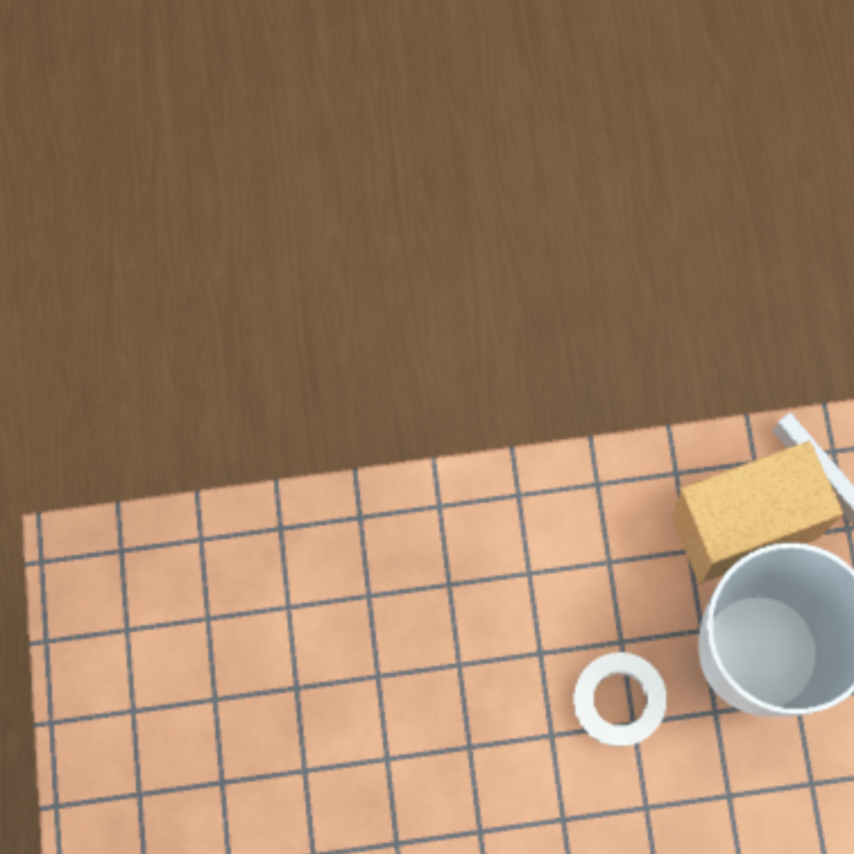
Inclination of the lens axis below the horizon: 73°
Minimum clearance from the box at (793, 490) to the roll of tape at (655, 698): 59 mm
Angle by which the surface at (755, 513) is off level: 0°
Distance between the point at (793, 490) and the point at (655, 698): 146 mm
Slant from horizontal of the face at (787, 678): 0°
